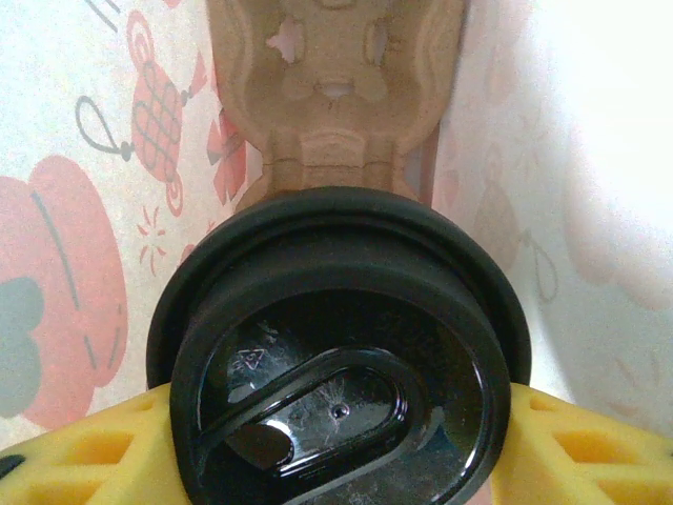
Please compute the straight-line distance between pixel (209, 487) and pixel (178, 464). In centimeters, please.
Roughly 0.8cm in a straight line.
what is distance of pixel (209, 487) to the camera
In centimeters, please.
Roughly 8.0cm.
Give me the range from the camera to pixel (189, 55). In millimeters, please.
158mm from the camera.
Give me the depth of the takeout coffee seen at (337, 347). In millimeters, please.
I'd estimate 78mm.
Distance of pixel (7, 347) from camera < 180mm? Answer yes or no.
Yes
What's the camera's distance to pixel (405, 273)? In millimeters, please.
The camera is 70mm from pixel (405, 273).
